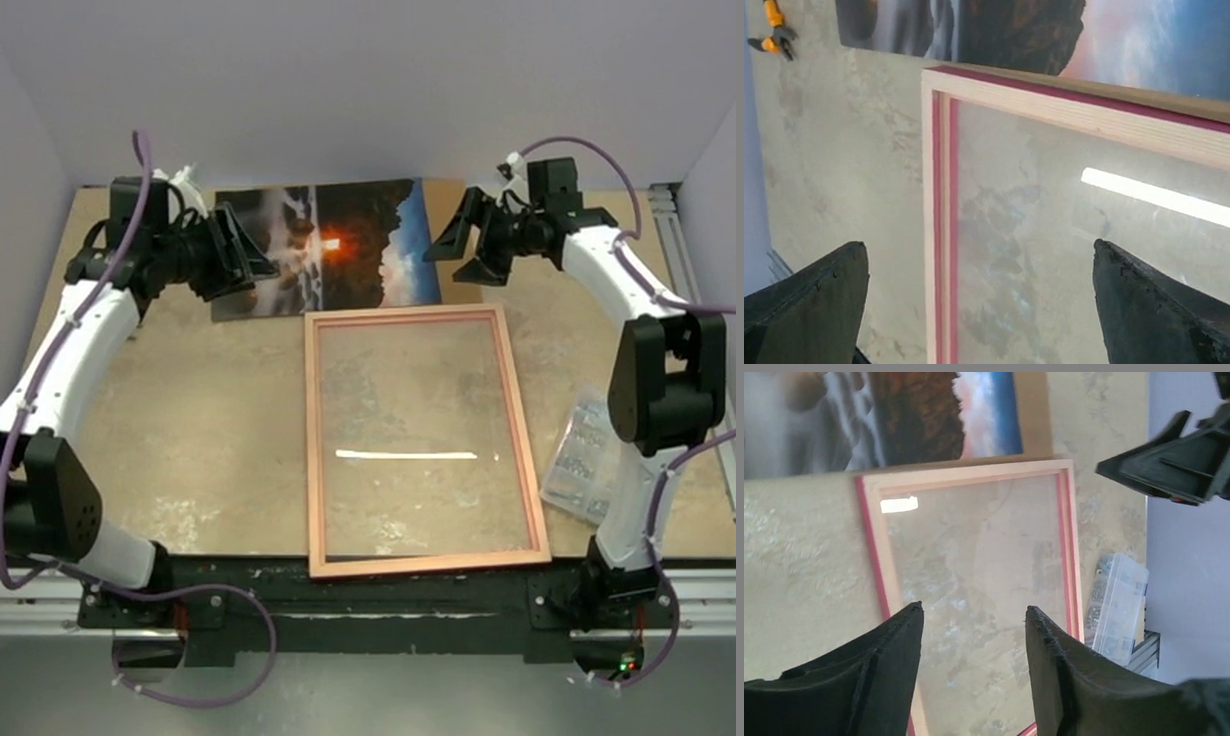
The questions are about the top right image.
How far does the spot at x=744, y=55 lie from the point of view of this shot?
~714 mm.
From the camera, how far is the spot at x=1092, y=25?
~264 mm.
the spot at x=831, y=354 vs the spot at x=803, y=130, which is further away
The spot at x=803, y=130.
does the spot at x=938, y=214 sit further than 200 mm away from the lens
(Y/N)
Y.
camera distance: the spot at x=1139, y=48 less than the spot at x=937, y=45? (Y/N)
Y.
